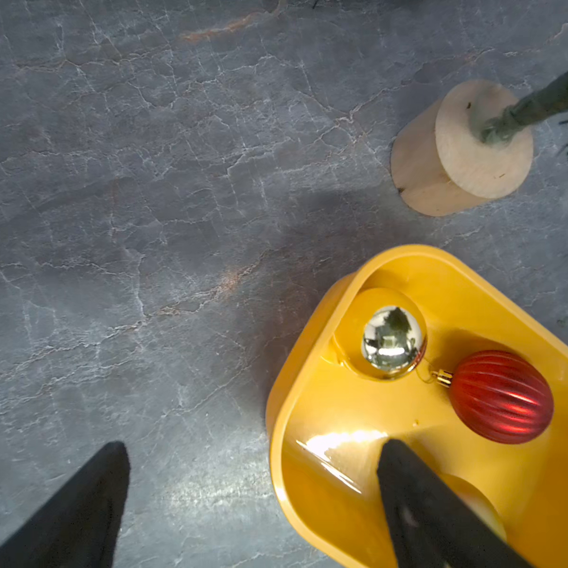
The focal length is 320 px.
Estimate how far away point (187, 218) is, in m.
0.225
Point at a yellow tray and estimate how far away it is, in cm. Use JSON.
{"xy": [335, 412], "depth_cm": 23.0}
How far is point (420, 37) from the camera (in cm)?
26.3
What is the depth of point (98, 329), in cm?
21.2
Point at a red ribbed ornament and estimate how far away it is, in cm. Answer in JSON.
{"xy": [500, 393], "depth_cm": 19.4}
